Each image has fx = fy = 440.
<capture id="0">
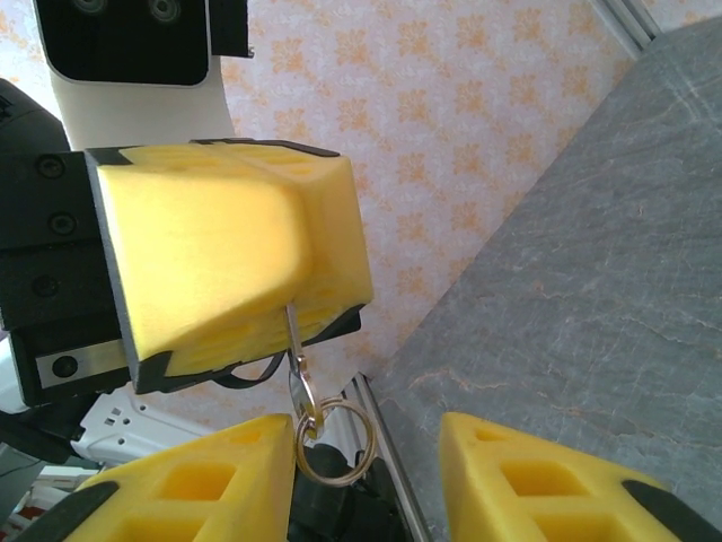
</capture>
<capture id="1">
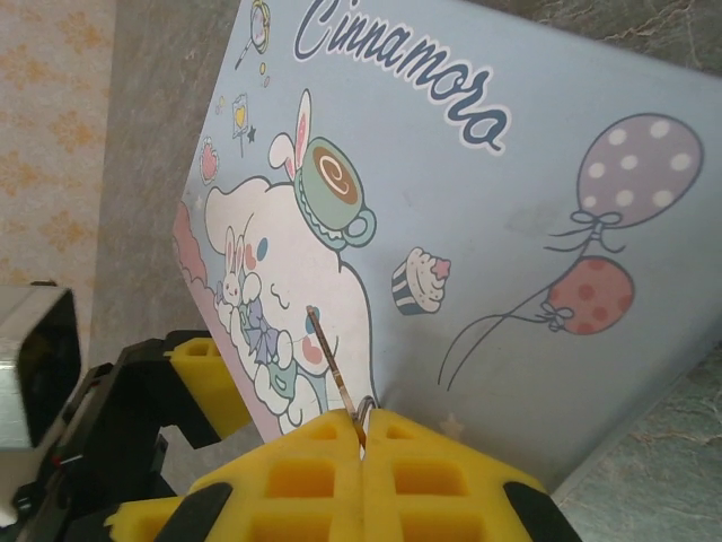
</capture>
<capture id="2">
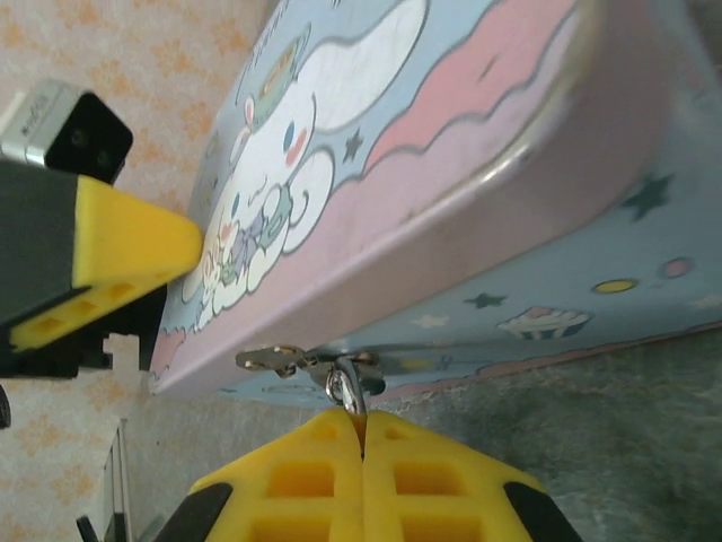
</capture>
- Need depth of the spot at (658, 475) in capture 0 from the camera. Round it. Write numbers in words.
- thirty-one centimetres
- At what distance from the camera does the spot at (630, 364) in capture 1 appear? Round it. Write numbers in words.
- seven centimetres
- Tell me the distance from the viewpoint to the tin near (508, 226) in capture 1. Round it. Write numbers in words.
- eight centimetres
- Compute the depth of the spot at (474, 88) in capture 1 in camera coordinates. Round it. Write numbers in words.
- nine centimetres
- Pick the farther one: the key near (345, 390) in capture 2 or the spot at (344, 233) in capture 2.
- the key near (345, 390) in capture 2
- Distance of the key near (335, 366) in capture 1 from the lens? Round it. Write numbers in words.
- eleven centimetres
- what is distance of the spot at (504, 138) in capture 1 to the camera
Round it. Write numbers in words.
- eight centimetres
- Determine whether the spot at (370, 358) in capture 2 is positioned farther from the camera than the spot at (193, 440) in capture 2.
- no
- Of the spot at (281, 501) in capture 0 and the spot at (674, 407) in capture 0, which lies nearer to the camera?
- the spot at (281, 501) in capture 0
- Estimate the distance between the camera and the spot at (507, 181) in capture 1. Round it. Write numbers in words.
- eight centimetres
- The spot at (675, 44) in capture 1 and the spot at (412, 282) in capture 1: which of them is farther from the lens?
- the spot at (675, 44) in capture 1
